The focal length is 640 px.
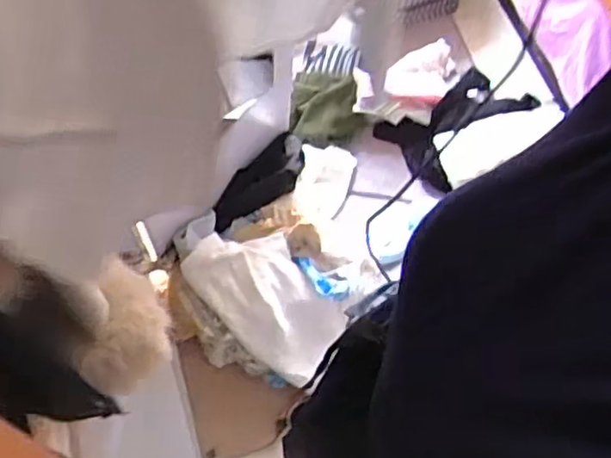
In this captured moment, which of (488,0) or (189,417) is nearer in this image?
(189,417)

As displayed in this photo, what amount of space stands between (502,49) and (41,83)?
6.669 ft

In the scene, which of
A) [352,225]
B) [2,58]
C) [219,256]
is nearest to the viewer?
[2,58]

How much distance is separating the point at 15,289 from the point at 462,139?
1.397 m

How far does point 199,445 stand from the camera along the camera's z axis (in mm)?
1382

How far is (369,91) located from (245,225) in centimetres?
55.4

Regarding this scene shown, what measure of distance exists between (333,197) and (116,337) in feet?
3.486

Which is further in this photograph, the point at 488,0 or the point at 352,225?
the point at 488,0

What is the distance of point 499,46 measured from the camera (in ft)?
7.175

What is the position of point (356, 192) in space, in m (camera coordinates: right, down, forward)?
(0.134, -0.096, 1.684)

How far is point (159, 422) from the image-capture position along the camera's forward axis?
4.507 feet

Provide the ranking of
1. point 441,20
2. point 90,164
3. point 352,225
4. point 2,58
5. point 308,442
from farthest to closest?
point 441,20
point 352,225
point 308,442
point 90,164
point 2,58

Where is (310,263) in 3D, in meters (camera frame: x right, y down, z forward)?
(0.011, 0.077, 1.449)

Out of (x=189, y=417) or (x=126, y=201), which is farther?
(x=189, y=417)

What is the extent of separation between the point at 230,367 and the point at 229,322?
16.0 cm

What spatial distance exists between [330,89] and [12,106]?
4.480 feet

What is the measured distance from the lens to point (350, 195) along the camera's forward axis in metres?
1.672

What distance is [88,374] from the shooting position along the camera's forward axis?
2.059ft

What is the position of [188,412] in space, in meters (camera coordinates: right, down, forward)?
(-0.255, 0.402, 1.405)

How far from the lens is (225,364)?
1472mm

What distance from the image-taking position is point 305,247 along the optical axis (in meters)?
1.463

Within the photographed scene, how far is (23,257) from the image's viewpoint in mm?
486

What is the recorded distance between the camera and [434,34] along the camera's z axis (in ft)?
6.606
